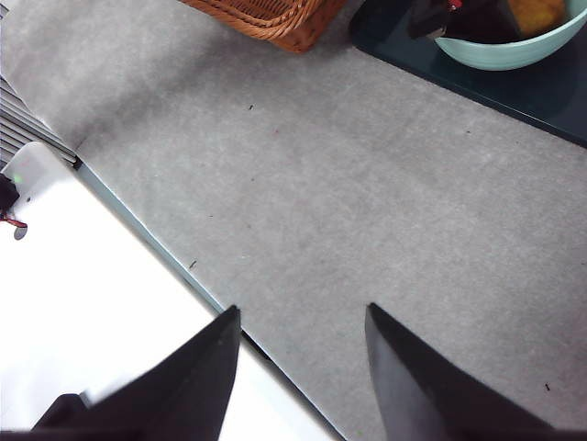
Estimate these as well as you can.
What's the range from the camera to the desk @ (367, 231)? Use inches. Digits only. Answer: 12.5
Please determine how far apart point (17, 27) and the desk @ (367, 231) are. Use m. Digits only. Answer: 0.626
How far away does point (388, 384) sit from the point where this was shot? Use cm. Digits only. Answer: 9.8
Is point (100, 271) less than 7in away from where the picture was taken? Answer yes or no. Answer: no
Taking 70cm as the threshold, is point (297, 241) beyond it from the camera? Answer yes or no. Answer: no
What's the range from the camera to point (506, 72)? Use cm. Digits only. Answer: 31.6
